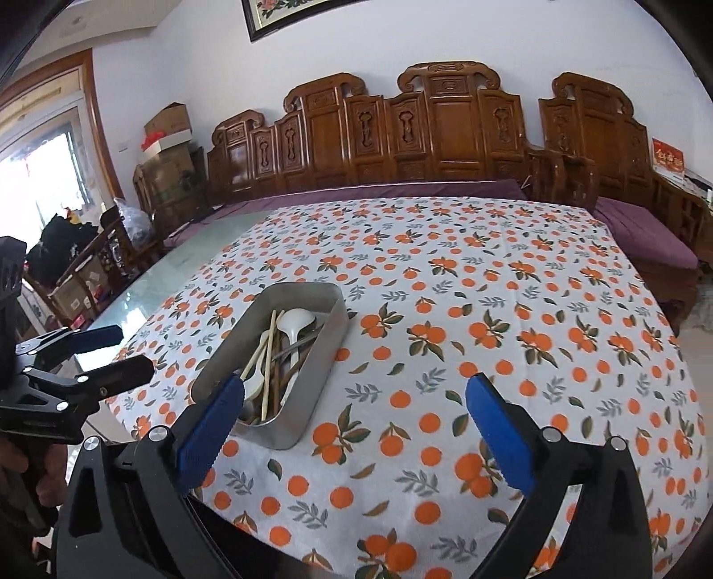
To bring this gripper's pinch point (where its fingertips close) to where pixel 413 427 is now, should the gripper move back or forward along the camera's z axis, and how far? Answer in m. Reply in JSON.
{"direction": "forward", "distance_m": 0.104}

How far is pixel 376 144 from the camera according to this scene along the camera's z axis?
1.264 m

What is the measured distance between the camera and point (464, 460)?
0.196m

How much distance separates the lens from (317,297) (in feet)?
1.231

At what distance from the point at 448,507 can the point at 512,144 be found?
1404 millimetres

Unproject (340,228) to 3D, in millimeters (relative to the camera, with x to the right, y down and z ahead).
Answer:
(-35, -173, 640)

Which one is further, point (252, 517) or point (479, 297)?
point (479, 297)

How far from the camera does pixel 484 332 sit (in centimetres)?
30.5

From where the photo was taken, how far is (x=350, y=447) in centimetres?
22.9

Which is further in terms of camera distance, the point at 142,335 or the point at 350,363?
the point at 142,335

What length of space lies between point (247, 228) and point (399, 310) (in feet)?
2.099

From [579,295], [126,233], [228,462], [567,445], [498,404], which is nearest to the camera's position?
[567,445]

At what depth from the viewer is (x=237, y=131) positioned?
1.513 m

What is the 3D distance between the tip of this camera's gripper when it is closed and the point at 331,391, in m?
0.171

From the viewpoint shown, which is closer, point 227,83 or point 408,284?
point 408,284

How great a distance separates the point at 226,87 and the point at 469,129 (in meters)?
1.655

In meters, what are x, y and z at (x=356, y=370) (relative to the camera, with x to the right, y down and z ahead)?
(0.001, 0.079, 0.302)

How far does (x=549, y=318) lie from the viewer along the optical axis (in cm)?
29.5

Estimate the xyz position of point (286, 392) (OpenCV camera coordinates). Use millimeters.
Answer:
(-75, 100, 281)

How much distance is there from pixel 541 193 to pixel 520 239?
0.528 m

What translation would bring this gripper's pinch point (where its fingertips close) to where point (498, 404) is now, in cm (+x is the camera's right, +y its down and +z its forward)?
(5.1, 0.1, -4.4)

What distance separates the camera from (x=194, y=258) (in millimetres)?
713

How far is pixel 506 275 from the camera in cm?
38.1

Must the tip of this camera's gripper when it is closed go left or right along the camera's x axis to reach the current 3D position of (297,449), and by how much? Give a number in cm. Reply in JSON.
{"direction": "left", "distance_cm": 5.7}

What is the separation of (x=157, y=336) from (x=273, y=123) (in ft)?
5.124

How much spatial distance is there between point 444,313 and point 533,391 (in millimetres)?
156

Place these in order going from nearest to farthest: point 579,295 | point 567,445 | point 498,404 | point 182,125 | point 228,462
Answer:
point 567,445 → point 498,404 → point 228,462 → point 579,295 → point 182,125
